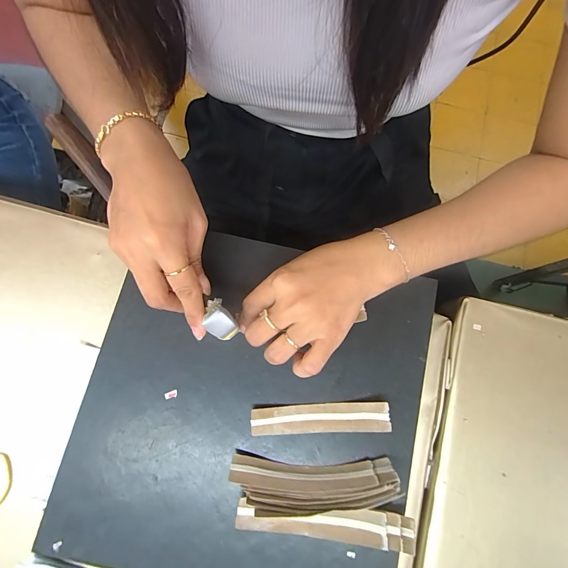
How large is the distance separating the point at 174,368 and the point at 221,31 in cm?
26.3

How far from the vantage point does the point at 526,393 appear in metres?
0.311

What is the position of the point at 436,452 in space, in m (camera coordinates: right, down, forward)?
(0.148, 0.163, 0.301)

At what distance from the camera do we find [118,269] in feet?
1.088

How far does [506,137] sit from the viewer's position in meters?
1.139

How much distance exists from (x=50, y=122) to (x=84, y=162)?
0.050 m

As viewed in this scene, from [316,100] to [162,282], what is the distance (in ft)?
0.604

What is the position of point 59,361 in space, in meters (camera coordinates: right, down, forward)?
(-0.223, 0.077, 0.310)

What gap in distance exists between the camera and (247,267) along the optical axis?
0.314m

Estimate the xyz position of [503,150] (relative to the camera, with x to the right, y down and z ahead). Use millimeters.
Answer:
(800, -486, 1137)

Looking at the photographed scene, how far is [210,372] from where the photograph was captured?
0.291 m

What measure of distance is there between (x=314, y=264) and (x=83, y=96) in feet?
0.775

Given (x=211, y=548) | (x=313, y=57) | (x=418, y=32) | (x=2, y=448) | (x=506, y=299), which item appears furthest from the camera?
(x=506, y=299)

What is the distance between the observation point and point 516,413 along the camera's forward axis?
0.305 m

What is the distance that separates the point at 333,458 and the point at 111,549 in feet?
0.649

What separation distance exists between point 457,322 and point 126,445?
33.8cm

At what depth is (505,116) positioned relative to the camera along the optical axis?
3.763ft

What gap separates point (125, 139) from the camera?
23.5 centimetres

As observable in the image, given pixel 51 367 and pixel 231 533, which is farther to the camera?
pixel 51 367

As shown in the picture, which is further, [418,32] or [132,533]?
[132,533]

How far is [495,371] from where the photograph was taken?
0.312m

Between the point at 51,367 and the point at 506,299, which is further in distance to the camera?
the point at 506,299

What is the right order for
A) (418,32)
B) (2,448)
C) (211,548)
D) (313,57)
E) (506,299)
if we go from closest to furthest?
(418,32), (313,57), (211,548), (2,448), (506,299)
